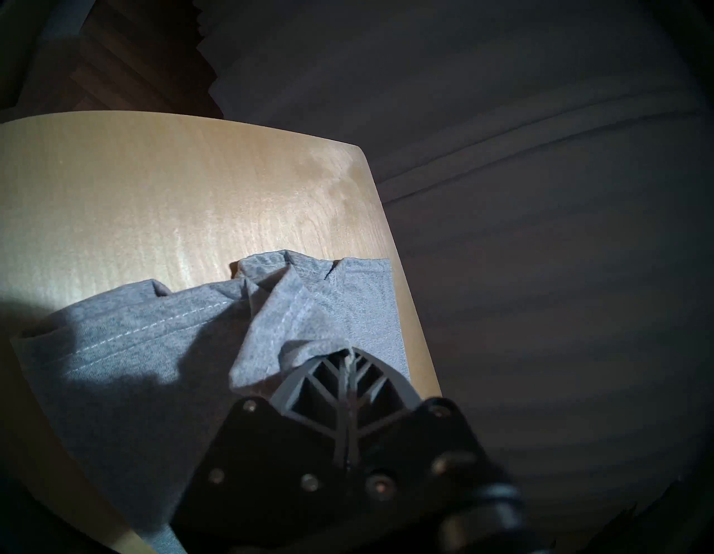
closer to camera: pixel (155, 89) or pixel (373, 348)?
pixel (373, 348)

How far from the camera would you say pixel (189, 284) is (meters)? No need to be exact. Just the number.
0.15

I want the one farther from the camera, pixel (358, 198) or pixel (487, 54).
pixel (487, 54)

